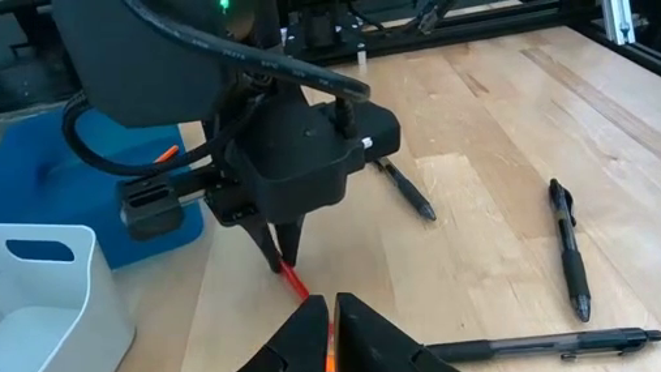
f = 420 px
The black pen at (558, 195) lies to the gripper's right.
Along the tool axis, the black pen at (558, 195) sits beyond the tool tip by 216 millimeters.
